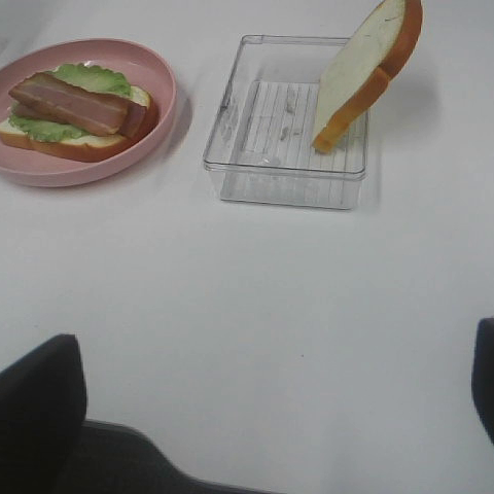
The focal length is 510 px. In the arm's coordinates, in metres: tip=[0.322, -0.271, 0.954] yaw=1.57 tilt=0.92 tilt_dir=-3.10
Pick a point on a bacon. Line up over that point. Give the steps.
Bacon: at (96, 112)
Spot straight below the gripper: (283, 476)
Offset right in the picture ≈ -0.165 m
Offset up in the picture ≈ 0.302 m
Picture right, in the arm's axes = (cos(yaw), sin(yaw)) = (cos(1.57), sin(1.57)) = (0.001, 1.000)
Picture up, in the arm's axes = (-sin(yaw), cos(yaw)) = (-1.000, 0.001)
Move = offset right × picture right + offset up × picture up = -0.165 × (0.001, 1.000) + 0.302 × (-1.000, 0.001) = (-0.302, -0.165) m
New position = tip + move = (0.322, -0.271) + (-0.302, -0.165) = (0.020, -0.436) m
Length of the move = √((-0.302)² + (-0.165)²) = 0.344 m
Already lined up (within 0.02 m)? 0.344 ≥ 0.02, so no
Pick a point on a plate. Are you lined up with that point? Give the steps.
Plate: at (25, 167)
Spot straight below the gripper: (283, 476)
Offset right in the picture ≈ -0.234 m
Offset up in the picture ≈ 0.266 m
Picture right, in the arm's axes = (cos(yaw), sin(yaw)) = (cos(1.57), sin(1.57)) = (0.001, 1.000)
Picture up, in the arm's axes = (-sin(yaw), cos(yaw)) = (-1.000, 0.001)
Move = offset right × picture right + offset up × picture up = -0.234 × (0.001, 1.000) + 0.266 × (-1.000, 0.001) = (-0.266, -0.234) m
New position = tip + move = (0.322, -0.271) + (-0.266, -0.234) = (0.056, -0.505) m
Length of the move = √((-0.266)² + (-0.234)²) = 0.354 m
Lined up (within 0.02 m)? 0.354 ≥ 0.02, so no
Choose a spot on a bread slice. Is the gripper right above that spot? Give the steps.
Bread slice: at (377, 51)
Spot straight below the gripper: (283, 476)
Offset right in the picture ≈ 0.082 m
Offset up in the picture ≈ 0.300 m
Picture right, in the arm's axes = (cos(yaw), sin(yaw)) = (cos(1.57), sin(1.57)) = (0.001, 1.000)
Picture up, in the arm's axes = (-sin(yaw), cos(yaw)) = (-1.000, 0.001)
Move = offset right × picture right + offset up × picture up = 0.082 × (0.001, 1.000) + 0.300 × (-1.000, 0.001) = (-0.300, 0.082) m
New position = tip + move = (0.322, -0.271) + (-0.300, 0.082) = (0.022, -0.189) m
Length of the move = √((-0.300)² + 0.082²) = 0.311 m
Lined up (within 0.02 m)? 0.311 ≥ 0.02, so no
